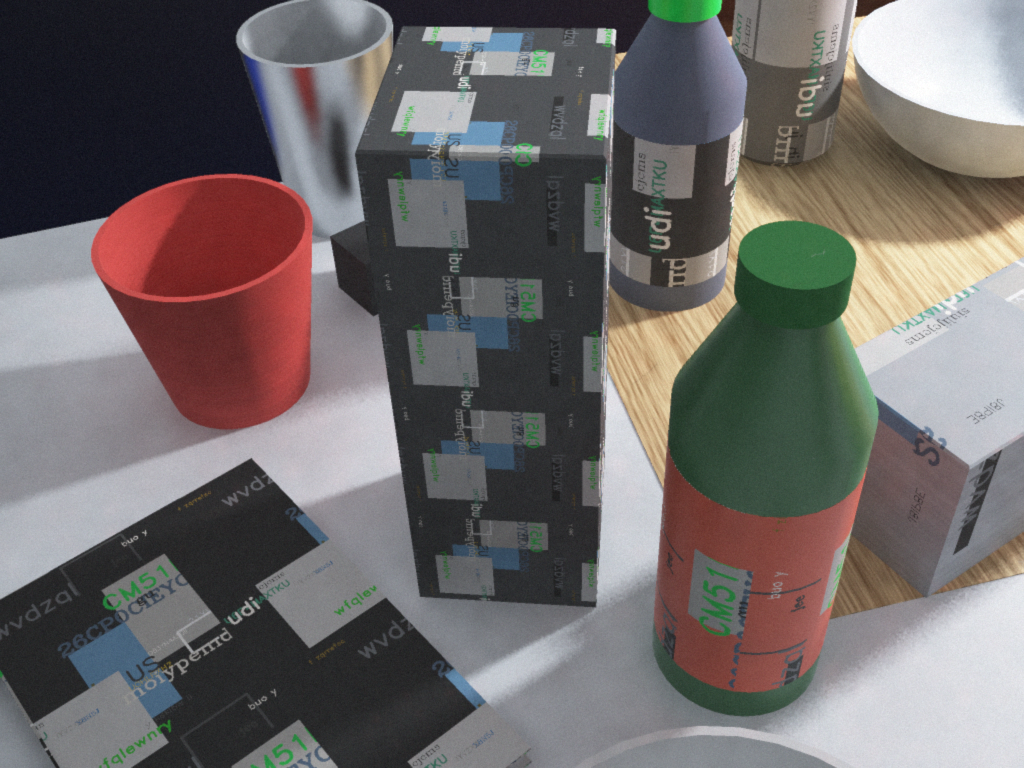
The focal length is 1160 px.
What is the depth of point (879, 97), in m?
0.606
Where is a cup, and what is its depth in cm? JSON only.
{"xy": [228, 333], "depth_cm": 46.2}
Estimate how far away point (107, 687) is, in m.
0.403
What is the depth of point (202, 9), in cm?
91.4
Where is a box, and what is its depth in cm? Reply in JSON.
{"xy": [496, 300], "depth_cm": 33.7}
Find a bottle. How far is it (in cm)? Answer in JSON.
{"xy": [763, 477], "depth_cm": 31.6}
